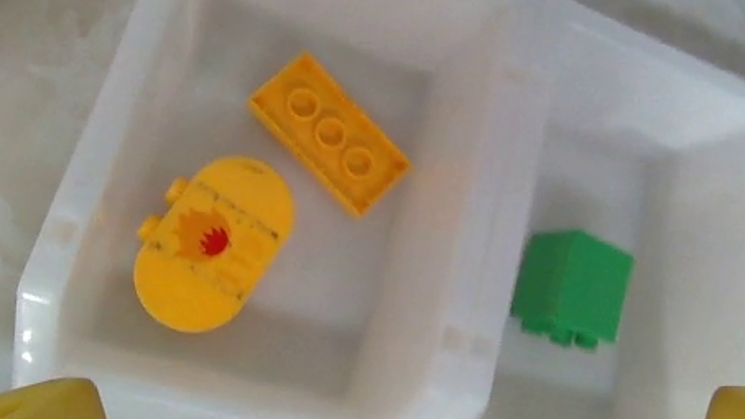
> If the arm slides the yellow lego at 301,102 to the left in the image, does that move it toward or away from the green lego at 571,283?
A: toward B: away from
B
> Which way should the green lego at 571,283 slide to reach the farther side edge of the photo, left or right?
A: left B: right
A
